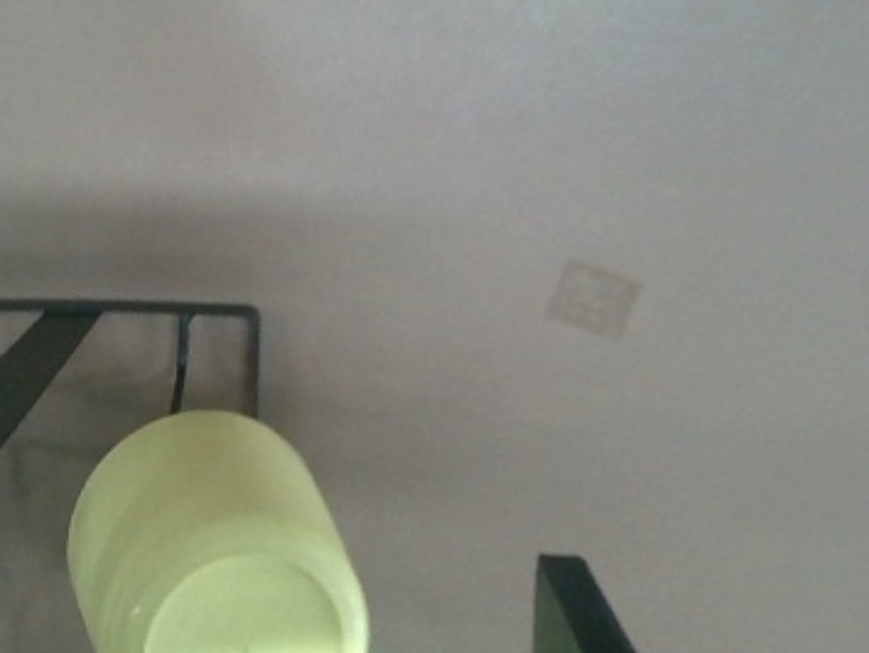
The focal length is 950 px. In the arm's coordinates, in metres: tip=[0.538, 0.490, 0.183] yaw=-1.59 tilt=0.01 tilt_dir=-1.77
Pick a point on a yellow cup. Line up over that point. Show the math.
Yellow cup: at (227, 585)
Where the gripper would land: (286, 335)
Offset right in the image ≈ -0.010 m
Offset up in the image ≈ -0.020 m
Image right, in the arm's axes = (cos(yaw), sin(yaw)) = (cos(-1.59), sin(-1.59)) = (-0.019, -1.000)
Image up, in the arm's axes = (-sin(yaw), cos(yaw)) = (1.000, -0.019)
Move = offset right · image right + offset up · image up = -0.010 · (-0.019, -1.000) + (-0.020) · (1.000, -0.019) = (-0.020, 0.010) m
Target = tip + move = (0.538, 0.490) + (-0.020, 0.010) = (0.518, 0.500) m
Length of the move = √((-0.020)² + 0.010²) = 0.022 m
Lined up before moving (within 0.02 m)? 0.022 ≥ 0.02, so no
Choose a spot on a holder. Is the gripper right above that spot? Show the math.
Holder: at (65, 337)
Where the gripper would land: (286, 335)
Offset right in the image ≈ -0.069 m
Offset up in the image ≈ 0.010 m
Image right, in the arm's axes = (cos(yaw), sin(yaw)) = (cos(-1.59), sin(-1.59)) = (-0.019, -1.000)
Image up, in the arm's axes = (-sin(yaw), cos(yaw)) = (1.000, -0.019)
Move = offset right · image right + offset up · image up = -0.069 · (-0.019, -1.000) + 0.010 · (1.000, -0.019) = (0.011, 0.069) m
Target = tip + move = (0.538, 0.490) + (0.011, 0.069) = (0.549, 0.559) m
Length of the move = √(0.011² + 0.069²) = 0.070 m
Lined up (within 0.02 m)? 0.070 ≥ 0.02, so no
